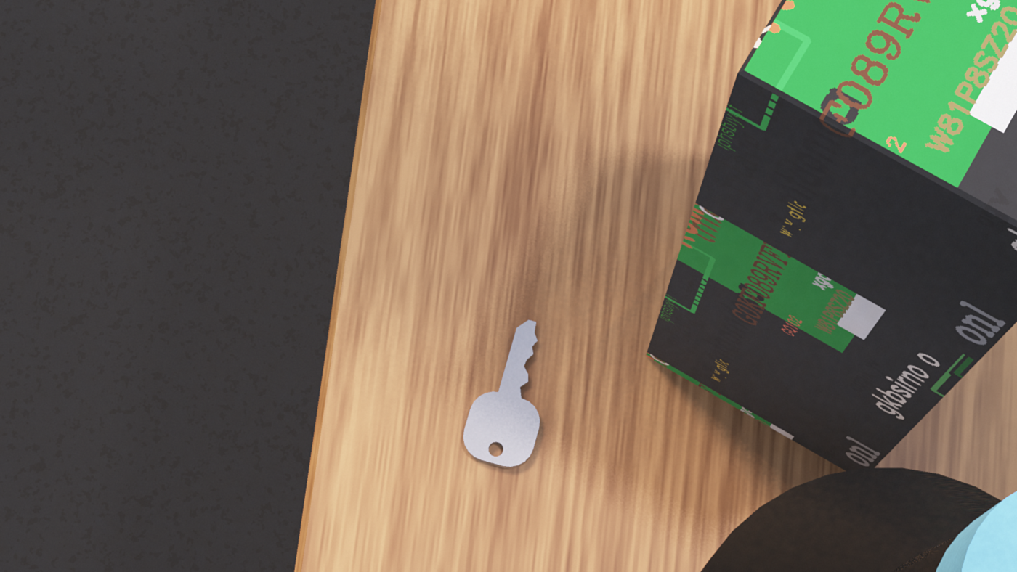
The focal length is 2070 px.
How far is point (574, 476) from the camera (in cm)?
54.9
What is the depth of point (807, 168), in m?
0.382
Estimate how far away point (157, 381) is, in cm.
120.8
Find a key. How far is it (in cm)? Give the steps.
Location: (505, 411)
Edge pixels: (491, 464), (531, 321)
Size in the image = sqrt((531 - 491)^2 + (464 - 321)^2) = 148 px
Real size ≈ 4.1 cm
Distance = focal length * real size / size in the image = 2070 * 4.1 / 148 = 57.3 cm
